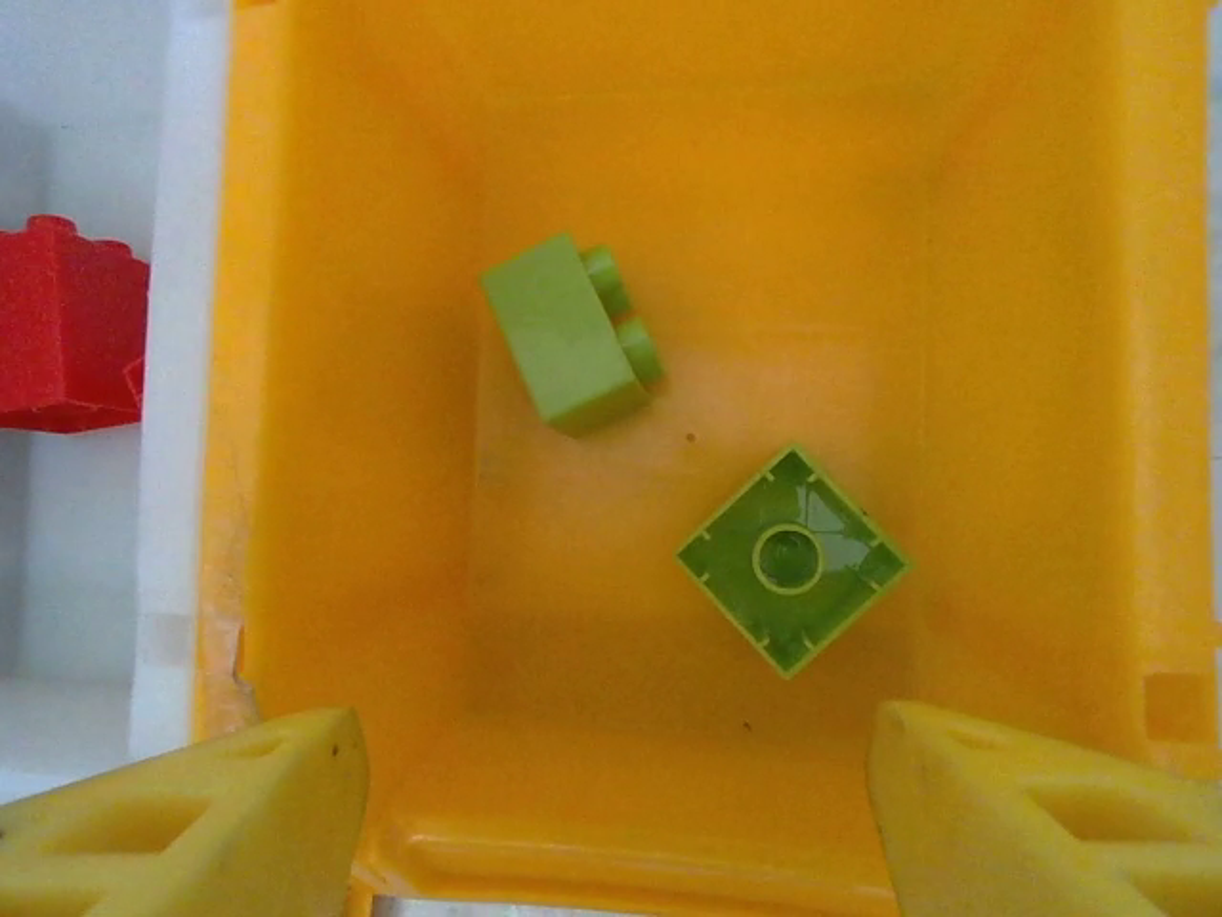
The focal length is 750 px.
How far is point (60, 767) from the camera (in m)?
0.14
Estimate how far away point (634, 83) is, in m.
0.16
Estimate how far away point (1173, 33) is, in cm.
8.3
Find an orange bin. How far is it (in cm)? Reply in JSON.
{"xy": [327, 383], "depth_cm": 11.0}
